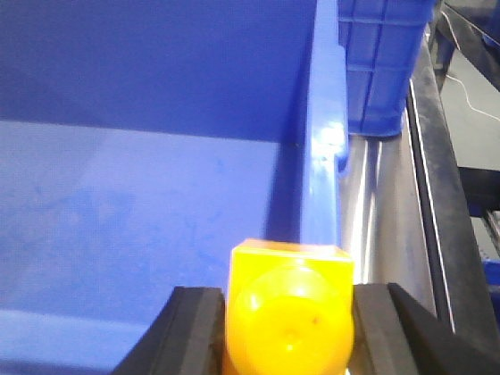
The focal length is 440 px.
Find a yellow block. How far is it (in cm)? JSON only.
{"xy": [290, 290], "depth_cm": 9.1}
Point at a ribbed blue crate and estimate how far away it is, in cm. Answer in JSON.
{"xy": [381, 31], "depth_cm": 42.3}
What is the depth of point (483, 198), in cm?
92.7
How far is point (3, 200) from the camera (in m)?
0.415
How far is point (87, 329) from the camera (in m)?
0.152
